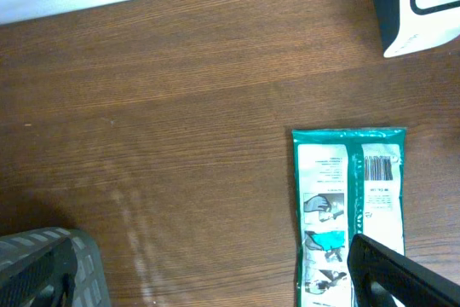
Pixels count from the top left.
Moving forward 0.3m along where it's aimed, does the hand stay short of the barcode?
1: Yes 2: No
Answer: 2
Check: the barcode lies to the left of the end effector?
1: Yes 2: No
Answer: 2
